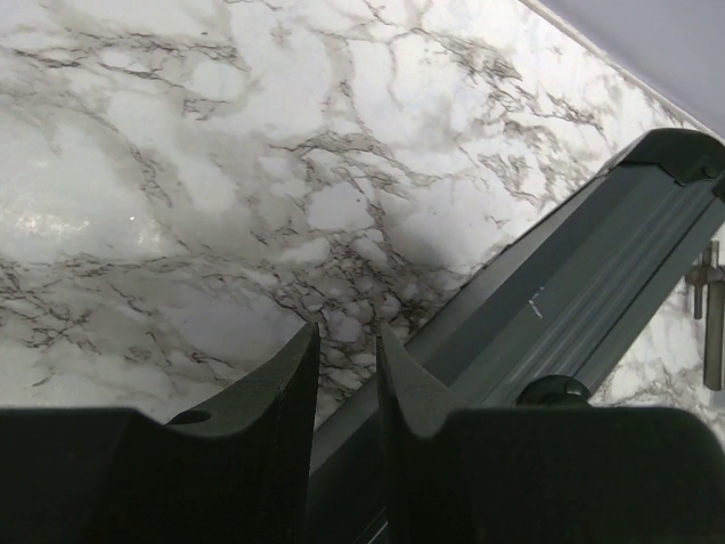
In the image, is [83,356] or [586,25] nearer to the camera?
[83,356]

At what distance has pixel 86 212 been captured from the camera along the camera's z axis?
274mm

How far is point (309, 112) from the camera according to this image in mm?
341

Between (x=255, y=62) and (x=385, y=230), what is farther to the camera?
(x=385, y=230)

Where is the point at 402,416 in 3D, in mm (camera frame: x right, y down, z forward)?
(7, 24, 75)

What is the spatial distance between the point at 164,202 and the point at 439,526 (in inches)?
11.59

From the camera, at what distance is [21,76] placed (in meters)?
0.255

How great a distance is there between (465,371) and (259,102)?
0.824ft

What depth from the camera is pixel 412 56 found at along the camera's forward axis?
383mm

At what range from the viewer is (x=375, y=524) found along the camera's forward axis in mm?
139

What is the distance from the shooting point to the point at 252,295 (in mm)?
329

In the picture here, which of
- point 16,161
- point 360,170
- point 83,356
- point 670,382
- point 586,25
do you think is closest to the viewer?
point 16,161

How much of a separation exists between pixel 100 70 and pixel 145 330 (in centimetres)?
16.4

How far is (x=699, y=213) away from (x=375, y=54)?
0.273 meters

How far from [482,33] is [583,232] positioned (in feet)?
1.035

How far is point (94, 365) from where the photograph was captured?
0.282m

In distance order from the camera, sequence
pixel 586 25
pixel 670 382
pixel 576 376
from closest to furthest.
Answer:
pixel 576 376 < pixel 586 25 < pixel 670 382

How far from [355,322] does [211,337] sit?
0.379 feet

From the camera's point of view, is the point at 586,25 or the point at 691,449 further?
the point at 586,25

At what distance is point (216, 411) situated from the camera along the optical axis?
7.8cm

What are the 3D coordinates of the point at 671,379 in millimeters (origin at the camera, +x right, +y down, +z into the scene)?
(453, 157, 640)

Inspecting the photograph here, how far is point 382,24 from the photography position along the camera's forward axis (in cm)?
36.7

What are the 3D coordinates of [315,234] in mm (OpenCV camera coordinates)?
(-37, -29, 350)
